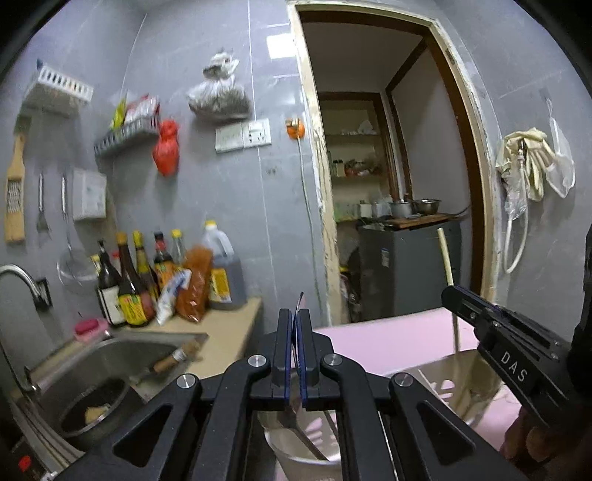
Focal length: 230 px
Does the gap between the lens and the spot at pixel (332,138) exceed 400 cm?
No
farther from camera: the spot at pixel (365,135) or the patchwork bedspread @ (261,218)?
Not visible
Q: distance between the spot at pixel (379,441) and the sink @ (121,355)? Roughly is fine.
About 64 cm
